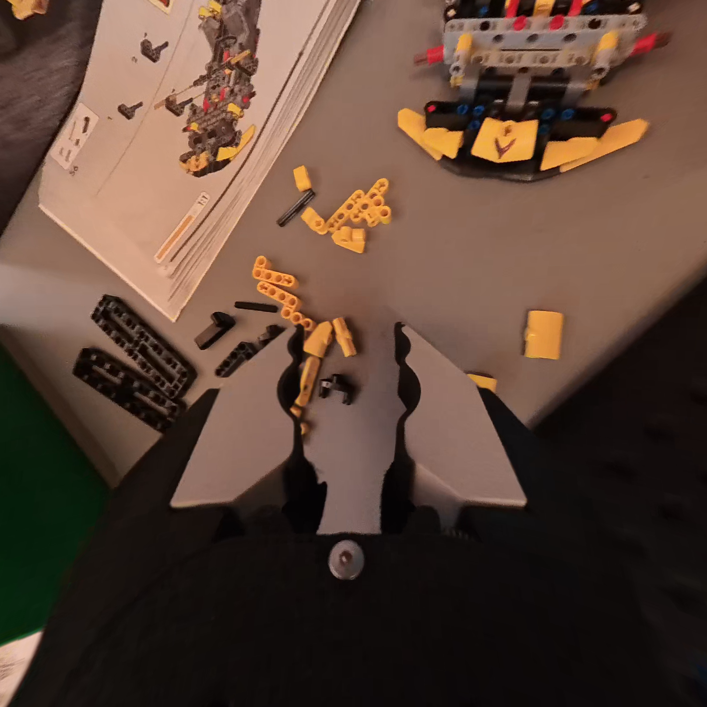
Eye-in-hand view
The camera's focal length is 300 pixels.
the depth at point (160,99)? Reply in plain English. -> As far as I can tell, point (160,99) is 23.0 centimetres from the camera.
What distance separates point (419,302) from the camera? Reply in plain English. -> The range from the camera to point (419,302) is 17.5 centimetres.
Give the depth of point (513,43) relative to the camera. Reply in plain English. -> Looking through the camera, point (513,43) is about 14.9 centimetres away.
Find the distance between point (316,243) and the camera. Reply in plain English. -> Looking through the camera, point (316,243) is about 19.5 centimetres away.
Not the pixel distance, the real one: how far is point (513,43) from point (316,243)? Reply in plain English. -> Taking depth into account, point (513,43) and point (316,243) are 14.2 centimetres apart.
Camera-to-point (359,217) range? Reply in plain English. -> The camera's distance to point (359,217) comes out to 18.4 centimetres.
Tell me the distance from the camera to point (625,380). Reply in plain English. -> The depth at point (625,380) is 13.4 centimetres.
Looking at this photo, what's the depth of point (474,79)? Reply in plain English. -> As far as I can tell, point (474,79) is 14.8 centimetres from the camera.
